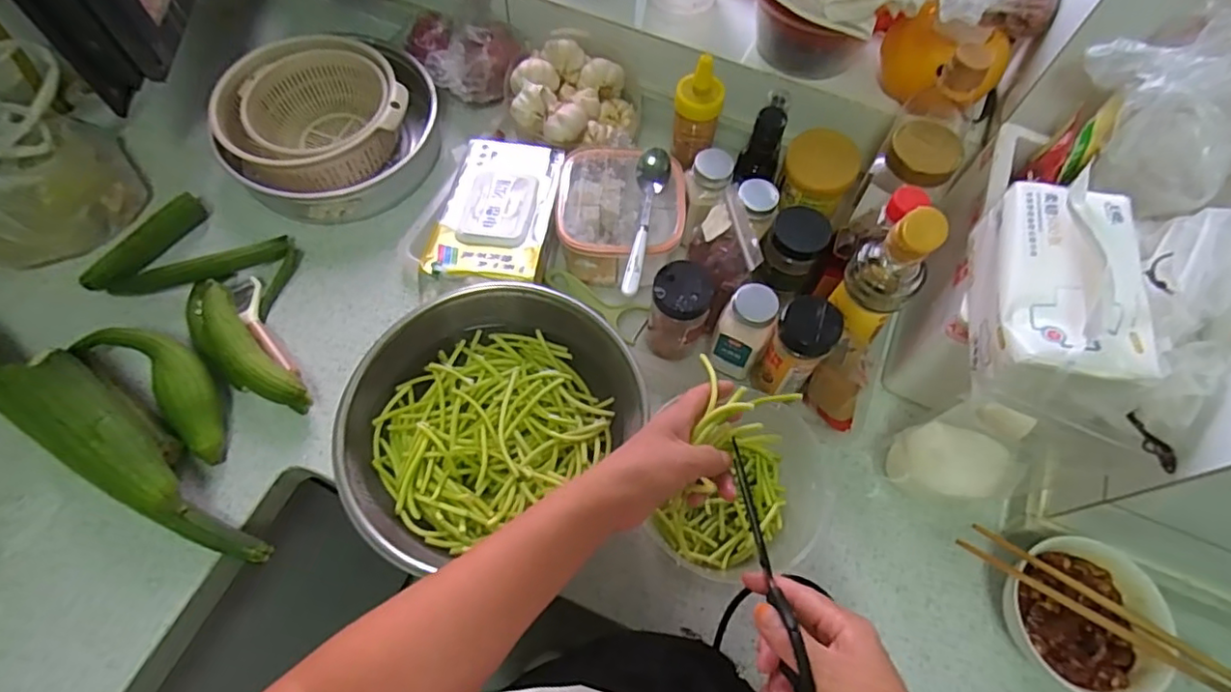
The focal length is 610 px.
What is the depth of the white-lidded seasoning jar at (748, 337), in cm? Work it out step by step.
Edge pixels: (768, 286), (717, 370)
Physical size across the line of sight ≈ 9.9 cm
Size in the image = √((768 − 717)² + (370 − 286)²) = 98 px
Distance from the camera = focal length × physical size ÷ size in the image = 610 × 9.9 ÷ 98 = 61.6 cm
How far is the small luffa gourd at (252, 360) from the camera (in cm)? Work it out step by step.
Edge pixels: (197, 284), (304, 413)
Physical size across the line of sight ≈ 17.1 cm
Size in the image = √((304 − 197)² + (413 − 284)²) = 168 px
Distance from the camera = focal length × physical size ÷ size in the image = 610 × 17.1 ÷ 168 = 62.1 cm
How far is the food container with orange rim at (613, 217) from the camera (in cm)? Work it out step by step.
Edge pixels: (616, 148), (617, 291)
Physical size across the line of sight ≈ 16.2 cm
Size in the image = √((617 − 616)² + (291 − 148)²) = 143 px
Distance from the camera = focal length × physical size ÷ size in the image = 610 × 16.2 ÷ 143 = 69.1 cm
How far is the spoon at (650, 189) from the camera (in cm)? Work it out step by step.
Edge pixels: (655, 147), (633, 296)
Physical size across the line of sight ≈ 15.5 cm
Size in the image = √((655 − 633)² + (296 − 147)²) = 151 px
Distance from the camera = focal length × physical size ÷ size in the image = 610 × 15.5 ÷ 151 = 62.6 cm
